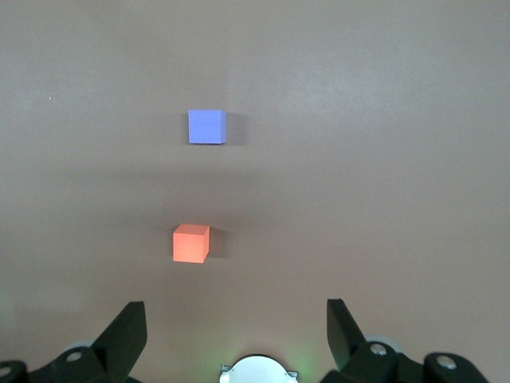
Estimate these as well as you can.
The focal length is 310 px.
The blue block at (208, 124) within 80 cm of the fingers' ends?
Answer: Yes
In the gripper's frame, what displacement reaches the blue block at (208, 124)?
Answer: Left by 7.4 cm, then up by 13.7 cm, then forward by 41.7 cm
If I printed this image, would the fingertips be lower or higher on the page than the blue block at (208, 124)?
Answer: Lower
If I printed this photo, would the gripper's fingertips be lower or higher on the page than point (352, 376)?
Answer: Higher
